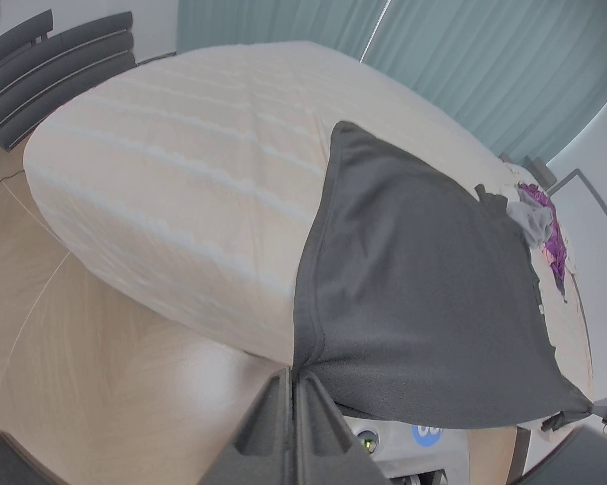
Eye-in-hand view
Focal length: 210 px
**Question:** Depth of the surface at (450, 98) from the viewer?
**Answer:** around 1169 mm

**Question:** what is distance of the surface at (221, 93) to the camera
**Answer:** around 308 mm

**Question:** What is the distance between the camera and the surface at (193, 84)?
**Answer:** around 312 mm

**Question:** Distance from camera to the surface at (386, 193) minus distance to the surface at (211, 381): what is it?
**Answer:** around -158 mm

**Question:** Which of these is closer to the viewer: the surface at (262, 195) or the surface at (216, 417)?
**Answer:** the surface at (262, 195)

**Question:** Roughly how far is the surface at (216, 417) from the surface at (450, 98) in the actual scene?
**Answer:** around 2086 mm

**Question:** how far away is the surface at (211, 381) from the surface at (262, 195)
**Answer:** around 487 mm

